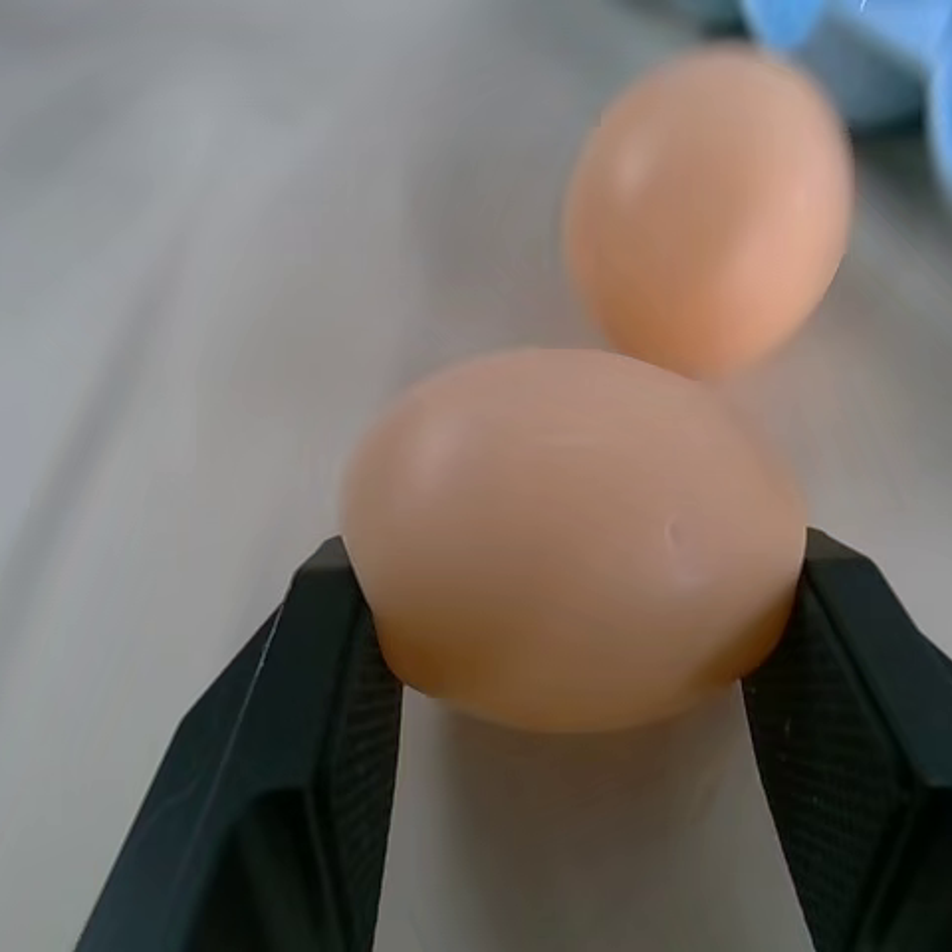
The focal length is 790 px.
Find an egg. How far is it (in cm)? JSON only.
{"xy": [574, 540], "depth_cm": 7.0}
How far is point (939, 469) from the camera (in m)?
0.107
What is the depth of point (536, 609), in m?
0.070
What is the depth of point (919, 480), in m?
0.106
